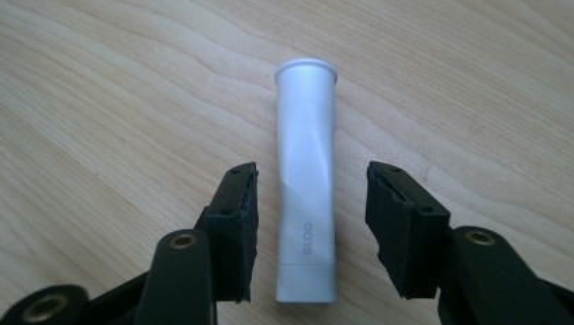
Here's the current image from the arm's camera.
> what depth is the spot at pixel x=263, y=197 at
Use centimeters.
12.9 centimetres.
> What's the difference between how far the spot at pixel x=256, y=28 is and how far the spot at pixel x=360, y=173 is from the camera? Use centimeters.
2.2 centimetres.
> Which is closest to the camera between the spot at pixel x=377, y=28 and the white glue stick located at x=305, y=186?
The white glue stick located at x=305, y=186.
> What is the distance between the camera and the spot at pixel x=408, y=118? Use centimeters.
14.2 centimetres.
